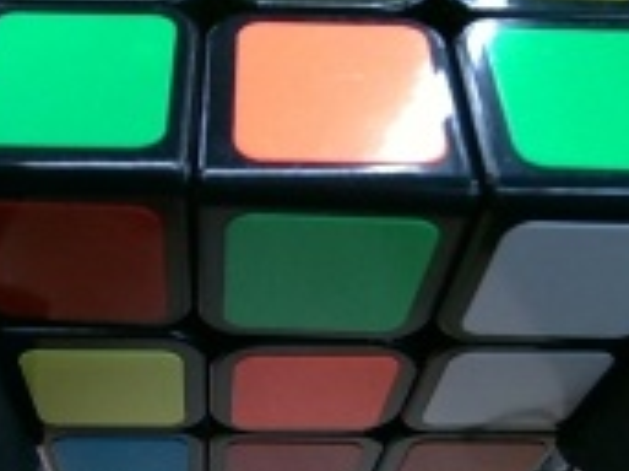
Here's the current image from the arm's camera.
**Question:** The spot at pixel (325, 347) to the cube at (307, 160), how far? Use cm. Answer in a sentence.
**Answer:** The direct distance between the spot at pixel (325, 347) and the cube at (307, 160) works out to 2.3 cm.

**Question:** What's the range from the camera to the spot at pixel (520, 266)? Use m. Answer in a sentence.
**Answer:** The distance between the lens and the spot at pixel (520, 266) is 0.067 m.

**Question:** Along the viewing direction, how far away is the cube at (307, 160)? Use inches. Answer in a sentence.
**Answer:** The z-distance from the camera to the cube at (307, 160) is 2.3 in.

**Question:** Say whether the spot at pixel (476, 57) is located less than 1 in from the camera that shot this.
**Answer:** No

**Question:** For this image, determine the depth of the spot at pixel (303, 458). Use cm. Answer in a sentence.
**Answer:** Relative to the camera, the spot at pixel (303, 458) sits at a depth of 9.4 cm.

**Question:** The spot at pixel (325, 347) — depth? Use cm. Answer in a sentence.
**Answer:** From the lens, the spot at pixel (325, 347) is about 7.6 cm away.

